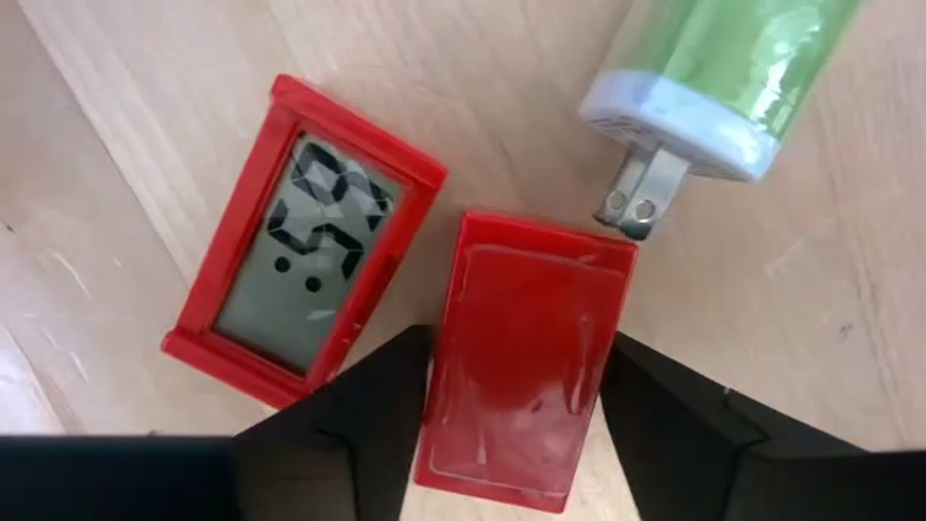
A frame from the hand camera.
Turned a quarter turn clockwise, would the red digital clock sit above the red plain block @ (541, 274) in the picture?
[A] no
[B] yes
B

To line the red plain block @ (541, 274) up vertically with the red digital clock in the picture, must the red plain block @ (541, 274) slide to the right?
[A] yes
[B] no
B

